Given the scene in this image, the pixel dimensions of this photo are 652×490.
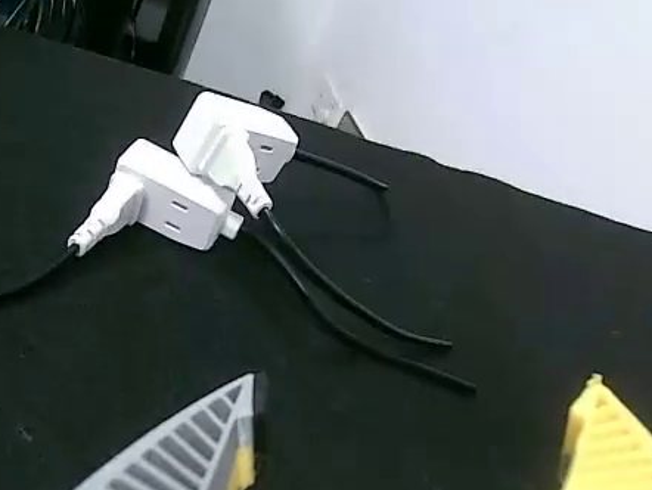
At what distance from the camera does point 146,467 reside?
0.328ft

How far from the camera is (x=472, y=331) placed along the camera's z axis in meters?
0.350

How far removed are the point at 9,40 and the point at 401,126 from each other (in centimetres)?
99.5

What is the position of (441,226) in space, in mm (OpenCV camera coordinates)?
(73, -11, 426)

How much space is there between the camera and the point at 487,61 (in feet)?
3.773

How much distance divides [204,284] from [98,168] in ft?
0.261

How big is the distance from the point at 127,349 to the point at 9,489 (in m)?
0.067

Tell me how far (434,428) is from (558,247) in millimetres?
249

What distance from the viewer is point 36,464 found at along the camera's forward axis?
0.190 m

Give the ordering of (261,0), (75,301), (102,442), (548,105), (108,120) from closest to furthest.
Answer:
(102,442), (75,301), (108,120), (548,105), (261,0)

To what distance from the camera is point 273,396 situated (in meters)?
0.252

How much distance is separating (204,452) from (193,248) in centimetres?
19.7

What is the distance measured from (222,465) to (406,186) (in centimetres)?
35.4

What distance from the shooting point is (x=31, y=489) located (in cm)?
18.4

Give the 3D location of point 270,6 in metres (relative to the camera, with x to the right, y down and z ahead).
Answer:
(-0.128, -0.547, 1.567)

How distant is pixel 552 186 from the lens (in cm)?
102.5

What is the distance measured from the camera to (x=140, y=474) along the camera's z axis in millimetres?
98

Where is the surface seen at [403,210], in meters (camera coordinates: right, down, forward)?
(0.048, -0.021, 0.420)

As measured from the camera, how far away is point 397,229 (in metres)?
0.395

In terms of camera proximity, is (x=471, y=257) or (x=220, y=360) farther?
(x=471, y=257)

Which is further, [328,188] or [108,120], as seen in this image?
[328,188]

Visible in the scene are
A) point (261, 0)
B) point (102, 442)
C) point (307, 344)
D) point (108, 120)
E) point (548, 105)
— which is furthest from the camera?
point (261, 0)

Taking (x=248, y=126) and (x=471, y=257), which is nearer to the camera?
(x=248, y=126)
